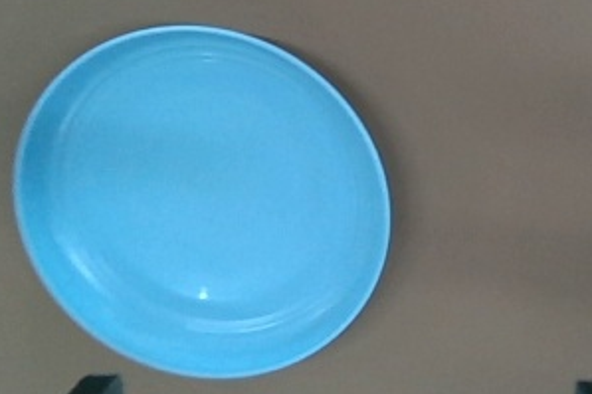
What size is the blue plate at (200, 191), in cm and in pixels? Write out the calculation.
Actual span ≈ 19.9 cm
Opposite edges: (14, 201), (387, 201)
Span in the image = 387 - 14 = 373 px
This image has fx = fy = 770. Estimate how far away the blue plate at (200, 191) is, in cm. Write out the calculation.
Depth = focal length × actual span / span in the image = 770 × 19.9 / 373 = 41.1 cm
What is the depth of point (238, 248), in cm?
42.5
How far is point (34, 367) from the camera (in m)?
0.456
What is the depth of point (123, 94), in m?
0.401
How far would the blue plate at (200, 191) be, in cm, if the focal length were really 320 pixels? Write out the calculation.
Depth = focal length × actual span / span in the image = 320 × 19.9 / 373 = 17.1 cm
